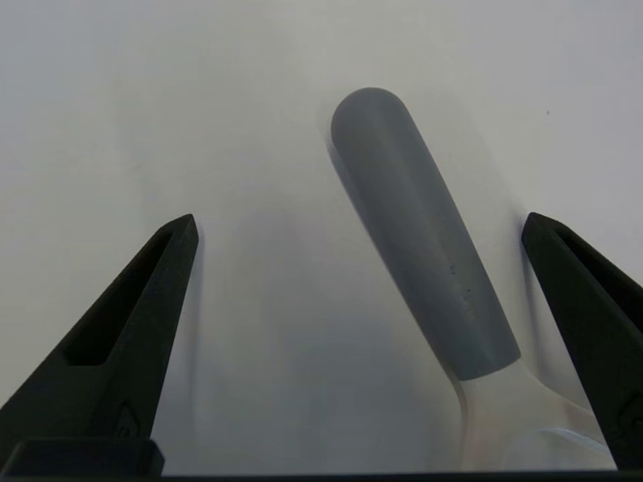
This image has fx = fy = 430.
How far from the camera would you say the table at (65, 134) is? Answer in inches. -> 5.8 in.
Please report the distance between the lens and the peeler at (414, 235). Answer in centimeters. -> 11.4 cm.
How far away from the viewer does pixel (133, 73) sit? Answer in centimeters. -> 15.2 cm.
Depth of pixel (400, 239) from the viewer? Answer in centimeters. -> 11.7 cm.
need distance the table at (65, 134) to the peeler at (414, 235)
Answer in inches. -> 4.7 in.
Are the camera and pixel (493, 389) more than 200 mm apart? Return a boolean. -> False
